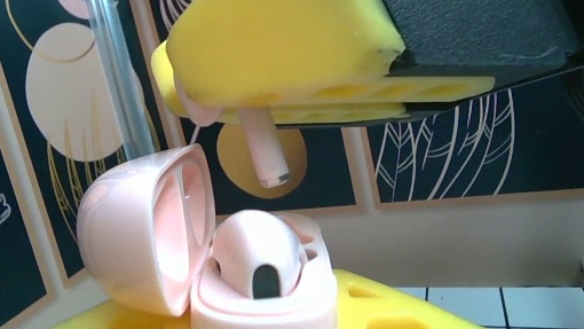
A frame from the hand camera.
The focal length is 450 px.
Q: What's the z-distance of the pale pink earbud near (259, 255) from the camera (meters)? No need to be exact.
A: 0.06 m, roughly.
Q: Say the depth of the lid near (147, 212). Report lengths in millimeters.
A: Looks like 63 mm.
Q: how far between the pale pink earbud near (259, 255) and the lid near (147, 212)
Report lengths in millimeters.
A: They're about 17 mm apart.
